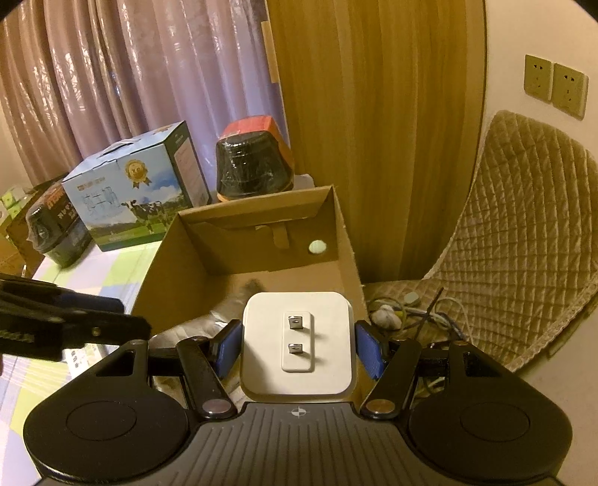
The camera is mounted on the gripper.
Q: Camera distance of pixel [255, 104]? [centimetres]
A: About 113.5 centimetres.
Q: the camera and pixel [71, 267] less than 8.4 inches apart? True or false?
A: false
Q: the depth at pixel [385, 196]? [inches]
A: Around 26.4 inches.
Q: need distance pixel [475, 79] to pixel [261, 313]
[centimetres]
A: My estimate is 69.5 centimetres.
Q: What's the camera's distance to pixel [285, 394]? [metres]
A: 0.099 metres or so.
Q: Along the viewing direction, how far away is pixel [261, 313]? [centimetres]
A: Close to 11.9 centimetres.
